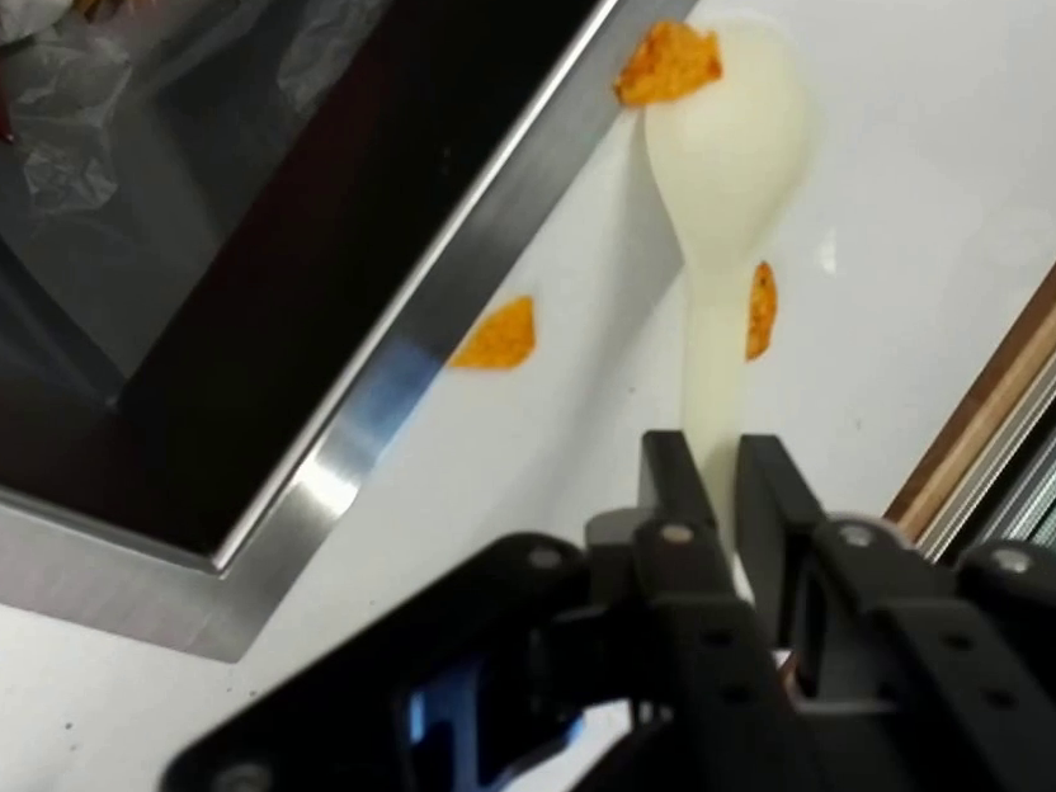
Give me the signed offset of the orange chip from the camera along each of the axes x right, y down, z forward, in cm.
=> (2.7, -6.9, 19.2)
